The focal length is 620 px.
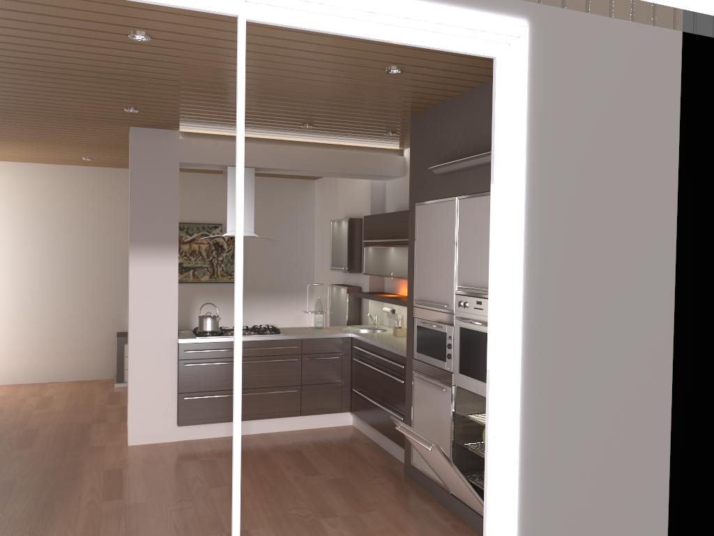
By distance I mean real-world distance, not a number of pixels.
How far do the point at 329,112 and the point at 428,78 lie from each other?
3.68 ft

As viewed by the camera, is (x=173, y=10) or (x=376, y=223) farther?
(x=376, y=223)

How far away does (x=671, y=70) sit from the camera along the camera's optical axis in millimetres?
2789

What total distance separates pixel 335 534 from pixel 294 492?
699mm

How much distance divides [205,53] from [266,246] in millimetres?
5474

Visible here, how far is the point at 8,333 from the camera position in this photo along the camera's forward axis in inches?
295

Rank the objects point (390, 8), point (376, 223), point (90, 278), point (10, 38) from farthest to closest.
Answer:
point (90, 278)
point (376, 223)
point (10, 38)
point (390, 8)

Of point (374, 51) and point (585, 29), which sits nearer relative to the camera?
point (585, 29)

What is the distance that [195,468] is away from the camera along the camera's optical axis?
15.5ft

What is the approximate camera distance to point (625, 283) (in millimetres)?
2727

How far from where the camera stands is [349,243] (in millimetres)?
6709

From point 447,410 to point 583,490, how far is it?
4.88 ft

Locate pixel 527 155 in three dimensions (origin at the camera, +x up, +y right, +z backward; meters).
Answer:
(0.46, 0.69, -2.52)

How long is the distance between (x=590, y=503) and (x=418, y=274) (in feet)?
7.04

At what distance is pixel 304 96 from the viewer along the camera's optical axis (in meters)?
4.10

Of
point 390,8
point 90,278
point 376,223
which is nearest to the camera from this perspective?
point 390,8

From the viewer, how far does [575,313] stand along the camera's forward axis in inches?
104

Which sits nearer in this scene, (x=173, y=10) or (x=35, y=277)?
(x=173, y=10)

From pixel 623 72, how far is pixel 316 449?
3.81 m

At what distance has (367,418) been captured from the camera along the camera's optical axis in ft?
18.1

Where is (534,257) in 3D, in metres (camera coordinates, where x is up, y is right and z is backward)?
(0.04, 0.73, -2.55)

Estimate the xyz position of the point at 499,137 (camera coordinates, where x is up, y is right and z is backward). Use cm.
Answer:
(54, 58, -253)

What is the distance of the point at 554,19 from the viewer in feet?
8.36
